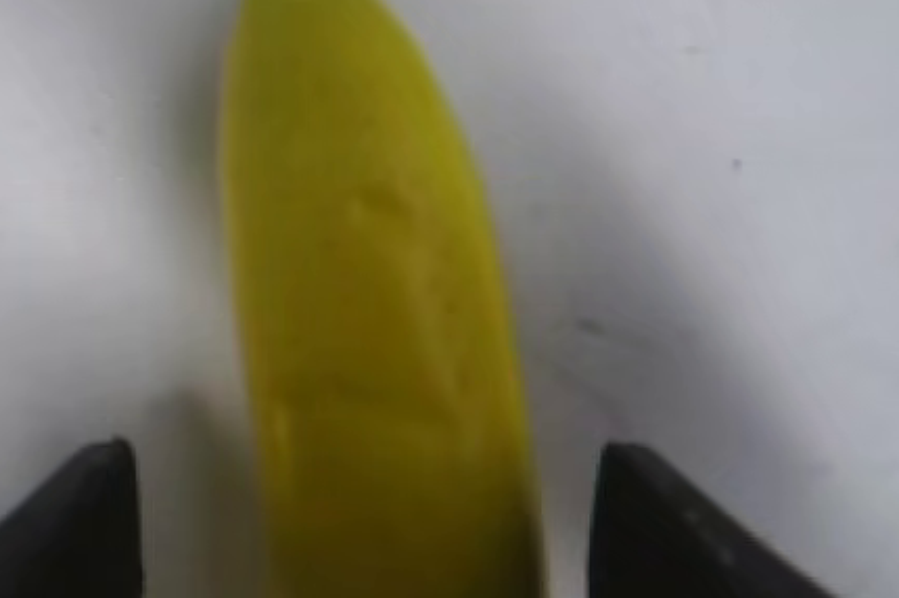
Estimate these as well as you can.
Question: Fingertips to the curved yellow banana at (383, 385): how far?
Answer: 2.3 cm.

